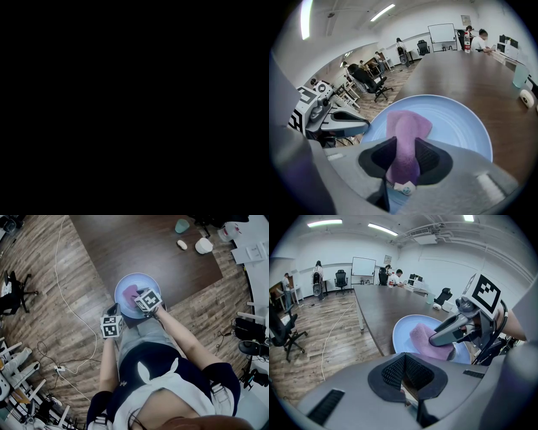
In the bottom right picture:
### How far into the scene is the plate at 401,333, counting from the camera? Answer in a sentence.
Its depth is about 7.6 inches.

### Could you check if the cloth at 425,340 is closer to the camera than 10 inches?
yes

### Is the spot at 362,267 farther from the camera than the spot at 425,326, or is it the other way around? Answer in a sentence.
It's the spot at 362,267.

